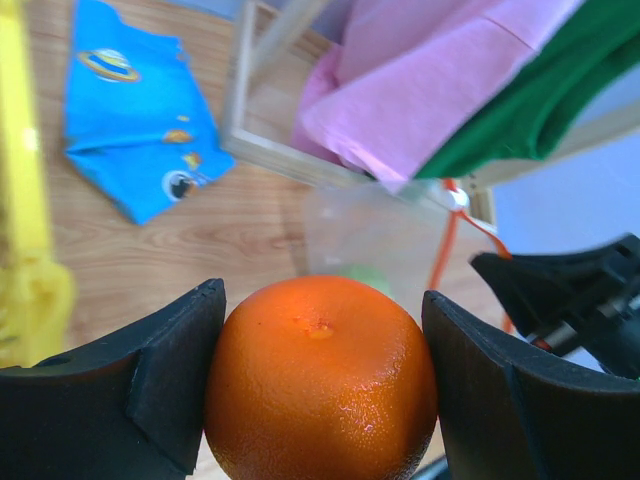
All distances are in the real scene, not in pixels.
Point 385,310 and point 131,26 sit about twenty-one inches from each other.
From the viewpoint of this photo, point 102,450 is three inches away.
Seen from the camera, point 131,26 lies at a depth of nineteen inches.
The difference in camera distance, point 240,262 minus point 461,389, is fifteen inches.
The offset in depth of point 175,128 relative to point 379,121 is four inches.
